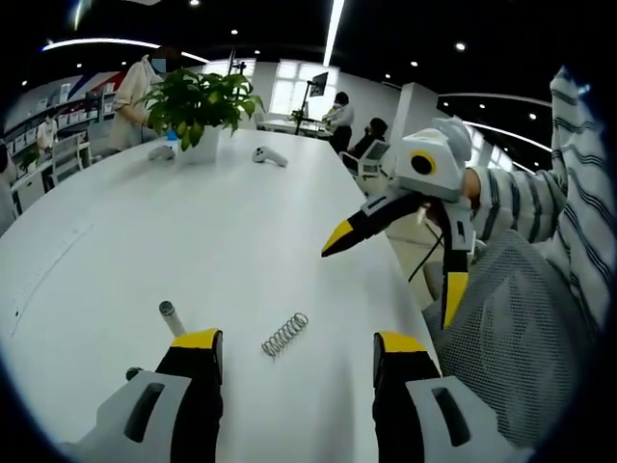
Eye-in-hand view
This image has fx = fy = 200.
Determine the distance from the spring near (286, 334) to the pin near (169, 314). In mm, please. 109 millimetres
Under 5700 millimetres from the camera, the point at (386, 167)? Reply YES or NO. YES.
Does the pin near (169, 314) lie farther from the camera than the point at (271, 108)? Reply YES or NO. NO.
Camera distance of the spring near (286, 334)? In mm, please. The depth is 180 millimetres.
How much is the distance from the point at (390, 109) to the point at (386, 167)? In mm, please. 1822 millimetres
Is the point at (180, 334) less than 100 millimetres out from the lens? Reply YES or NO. NO.
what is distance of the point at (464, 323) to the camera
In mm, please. About 186 millimetres from the camera.
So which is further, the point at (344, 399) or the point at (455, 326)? It's the point at (455, 326).
